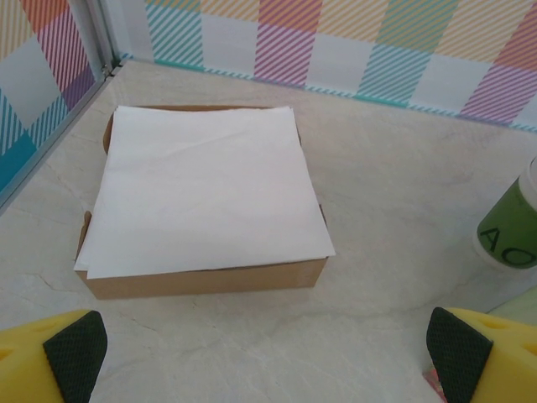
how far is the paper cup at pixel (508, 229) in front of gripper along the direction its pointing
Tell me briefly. Looks like 20.6 cm.
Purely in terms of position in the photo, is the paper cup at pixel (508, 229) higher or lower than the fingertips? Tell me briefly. In the photo, the paper cup at pixel (508, 229) appears higher than the fingertips.
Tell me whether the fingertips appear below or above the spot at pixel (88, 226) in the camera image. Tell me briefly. The fingertips appear below the spot at pixel (88, 226) in the camera image.
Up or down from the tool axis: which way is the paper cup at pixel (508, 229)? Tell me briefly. You'd move down.
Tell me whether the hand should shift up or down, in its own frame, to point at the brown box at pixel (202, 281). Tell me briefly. Move the gripper down.
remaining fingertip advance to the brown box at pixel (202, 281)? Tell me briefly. Close to 15.5 cm.
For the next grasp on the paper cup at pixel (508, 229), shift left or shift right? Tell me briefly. That's right.
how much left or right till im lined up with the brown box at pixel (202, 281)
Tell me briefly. It comes to 5.2 cm to the left.
